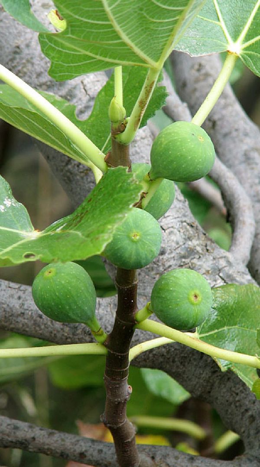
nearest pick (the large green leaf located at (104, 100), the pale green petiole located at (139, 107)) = the pale green petiole
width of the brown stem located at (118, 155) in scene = 0.012 m
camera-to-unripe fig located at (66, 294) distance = 0.422 m
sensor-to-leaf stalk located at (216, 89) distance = 0.457 m
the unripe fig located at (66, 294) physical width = 0.033 m
